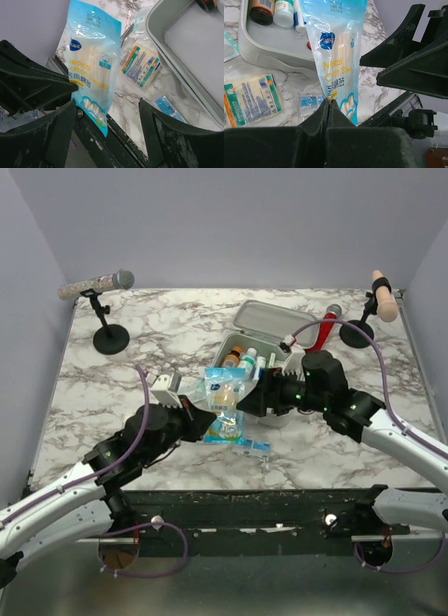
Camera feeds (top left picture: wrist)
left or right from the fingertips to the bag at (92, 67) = Left
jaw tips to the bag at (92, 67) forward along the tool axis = 37 mm
